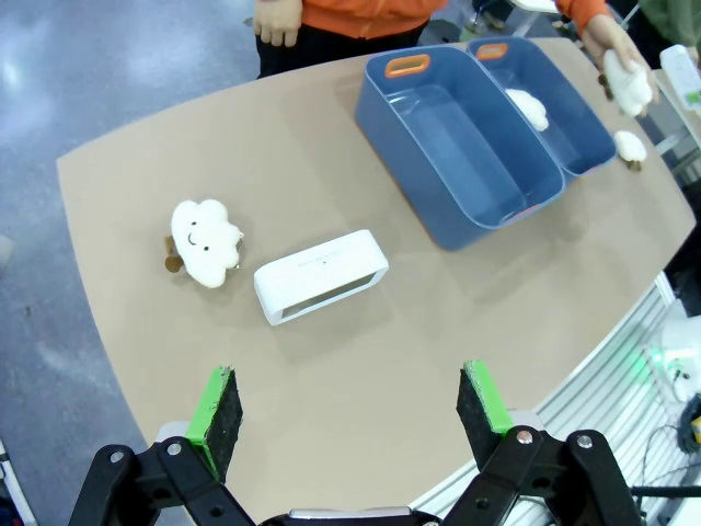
Guess how far the spot at (x=437, y=296) is from the lens. Answer in mm. Roughly is fine. Leave out the unit.
489
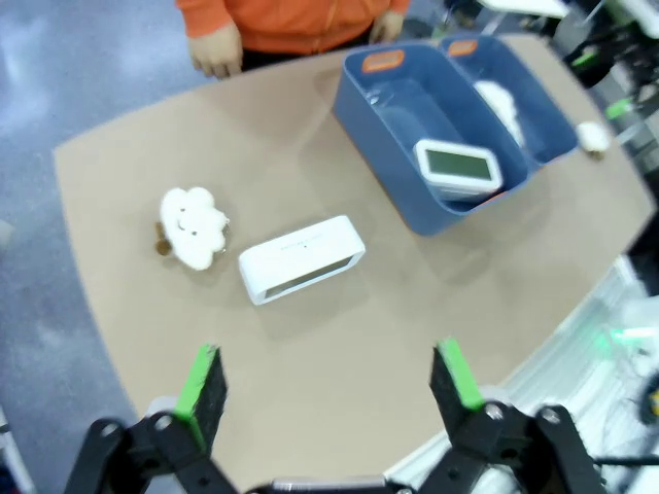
Guess how far the spot at (x=209, y=110) is from the lens. Answer in mm. Roughly is fine. Leave out the unit.
501
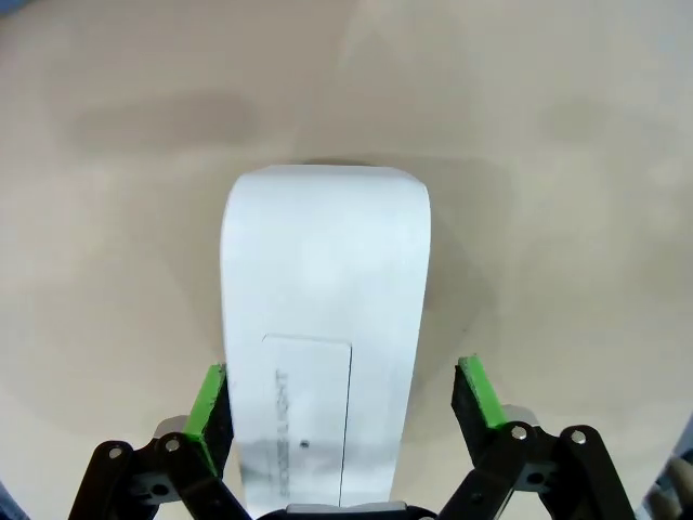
Guess how far the spot at (x=588, y=432) is from the lens. Answer in mm. Roughly is fine. Leave out the unit.
88
